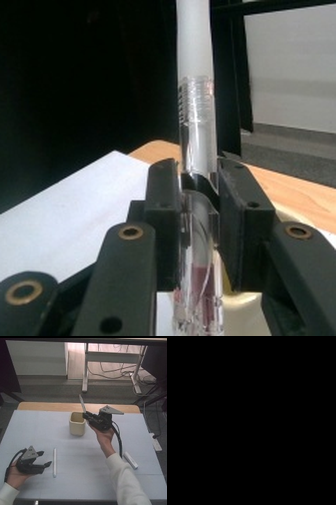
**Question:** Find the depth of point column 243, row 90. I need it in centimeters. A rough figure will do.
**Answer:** Approx. 172 cm.

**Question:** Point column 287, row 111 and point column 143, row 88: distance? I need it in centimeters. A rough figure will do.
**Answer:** Approx. 83 cm.

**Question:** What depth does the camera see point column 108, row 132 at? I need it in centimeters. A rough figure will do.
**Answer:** Approx. 128 cm.

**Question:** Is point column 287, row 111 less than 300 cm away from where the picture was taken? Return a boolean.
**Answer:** True

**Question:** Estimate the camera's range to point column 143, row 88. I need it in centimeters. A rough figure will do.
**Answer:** Approx. 137 cm.

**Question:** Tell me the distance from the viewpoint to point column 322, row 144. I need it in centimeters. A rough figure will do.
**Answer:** Approx. 162 cm.

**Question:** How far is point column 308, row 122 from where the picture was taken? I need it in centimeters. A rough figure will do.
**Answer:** Approx. 162 cm.

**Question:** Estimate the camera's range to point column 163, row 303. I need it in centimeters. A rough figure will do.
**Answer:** Approx. 27 cm.

